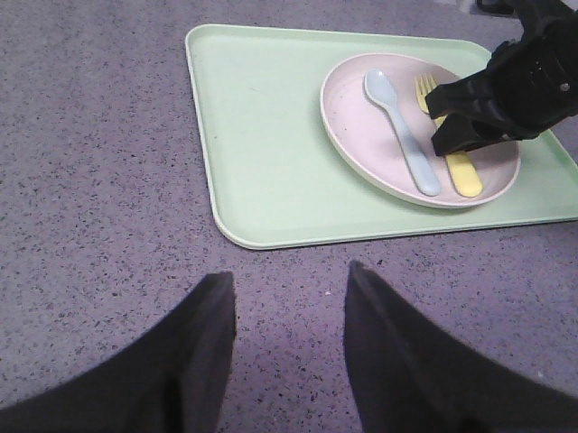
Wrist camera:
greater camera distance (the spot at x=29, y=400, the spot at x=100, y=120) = spot at x=100, y=120
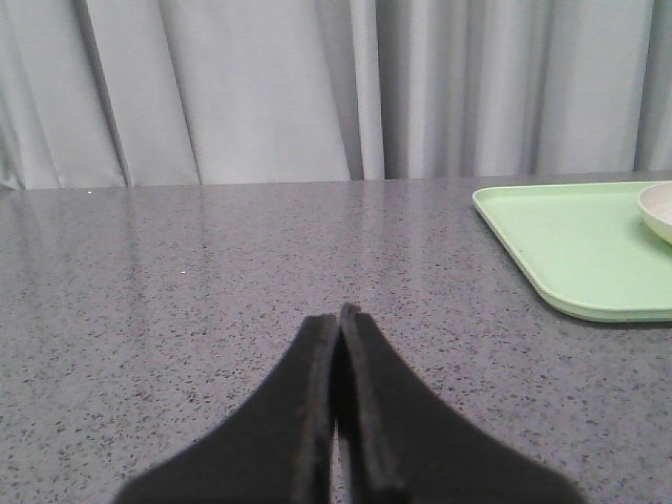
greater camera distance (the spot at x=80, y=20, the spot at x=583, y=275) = spot at x=80, y=20
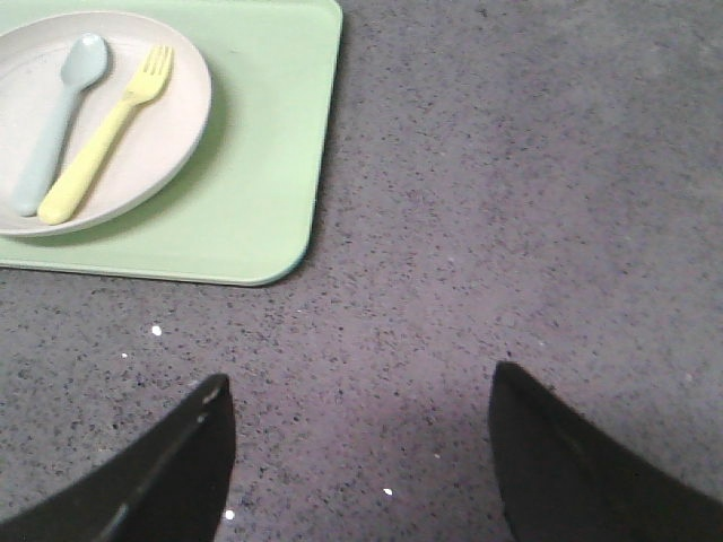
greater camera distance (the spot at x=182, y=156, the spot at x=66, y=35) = spot at x=66, y=35
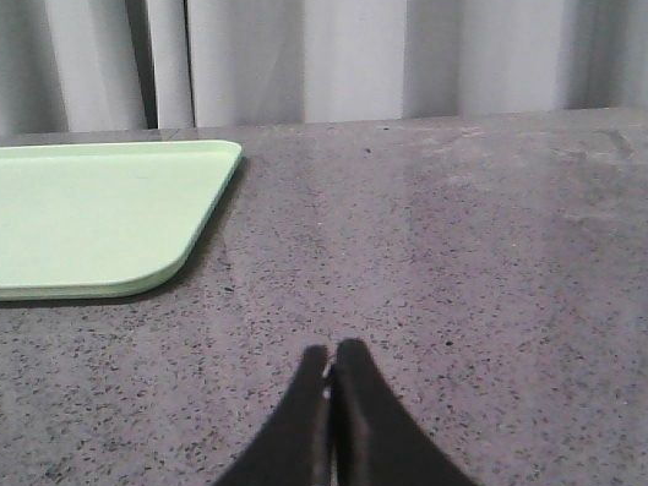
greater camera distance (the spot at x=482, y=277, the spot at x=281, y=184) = spot at x=281, y=184
